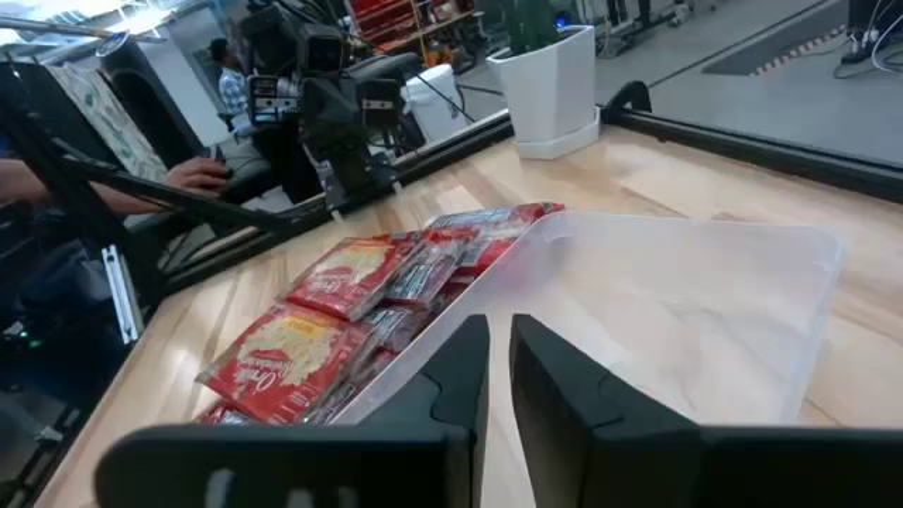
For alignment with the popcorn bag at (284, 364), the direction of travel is left.
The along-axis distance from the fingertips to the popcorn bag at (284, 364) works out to 21.4 cm.
